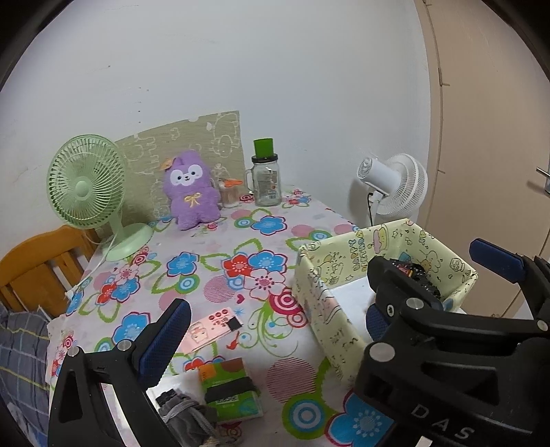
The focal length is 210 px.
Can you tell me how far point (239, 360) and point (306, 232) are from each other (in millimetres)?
312

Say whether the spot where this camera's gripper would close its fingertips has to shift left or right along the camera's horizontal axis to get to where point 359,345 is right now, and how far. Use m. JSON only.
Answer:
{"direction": "right", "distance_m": 0.063}

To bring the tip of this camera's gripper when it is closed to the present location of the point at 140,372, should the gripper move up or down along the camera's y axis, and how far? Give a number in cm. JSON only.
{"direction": "down", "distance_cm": 1.7}

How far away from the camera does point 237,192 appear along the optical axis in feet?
1.982

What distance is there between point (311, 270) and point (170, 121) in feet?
1.890

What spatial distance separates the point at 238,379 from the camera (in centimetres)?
18.6

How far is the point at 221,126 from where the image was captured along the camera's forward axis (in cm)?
55.7

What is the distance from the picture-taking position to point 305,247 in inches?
9.67

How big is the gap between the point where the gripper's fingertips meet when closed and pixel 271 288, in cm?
20.4

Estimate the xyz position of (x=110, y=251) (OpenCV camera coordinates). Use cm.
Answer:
(-43.8, 3.0, 42.9)

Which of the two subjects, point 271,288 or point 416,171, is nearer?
point 271,288

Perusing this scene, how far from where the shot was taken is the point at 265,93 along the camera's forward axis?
547 millimetres

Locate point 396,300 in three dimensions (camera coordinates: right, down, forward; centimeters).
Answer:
(4.6, 2.3, 7.0)

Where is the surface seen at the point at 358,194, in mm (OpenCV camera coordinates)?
(368, -208, 896)

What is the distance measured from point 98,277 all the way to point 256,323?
0.415 metres

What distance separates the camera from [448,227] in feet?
3.039

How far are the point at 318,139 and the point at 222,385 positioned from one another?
76.2 centimetres

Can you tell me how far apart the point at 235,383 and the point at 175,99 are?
66.6cm

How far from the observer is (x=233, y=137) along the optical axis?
1.926 ft

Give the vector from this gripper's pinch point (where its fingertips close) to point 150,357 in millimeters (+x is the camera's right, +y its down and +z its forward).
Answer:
(-52, 13, -65)

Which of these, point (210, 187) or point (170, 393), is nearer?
point (170, 393)

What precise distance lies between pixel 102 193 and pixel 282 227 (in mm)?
418

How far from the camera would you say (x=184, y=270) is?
0.384 metres

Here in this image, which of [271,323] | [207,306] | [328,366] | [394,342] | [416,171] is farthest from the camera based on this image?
[416,171]

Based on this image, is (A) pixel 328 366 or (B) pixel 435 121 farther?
(B) pixel 435 121

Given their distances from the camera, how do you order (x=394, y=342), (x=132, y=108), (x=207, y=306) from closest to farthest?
(x=394, y=342)
(x=207, y=306)
(x=132, y=108)

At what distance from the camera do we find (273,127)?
0.617 metres
